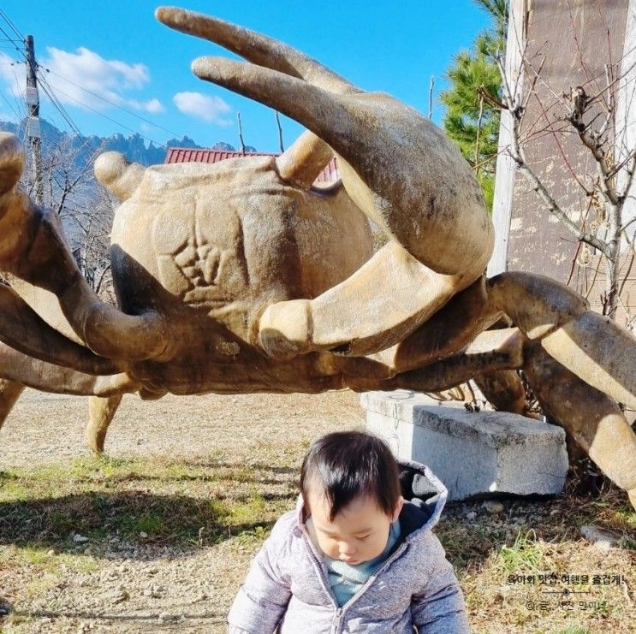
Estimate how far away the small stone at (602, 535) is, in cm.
269.9
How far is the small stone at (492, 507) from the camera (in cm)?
320.7
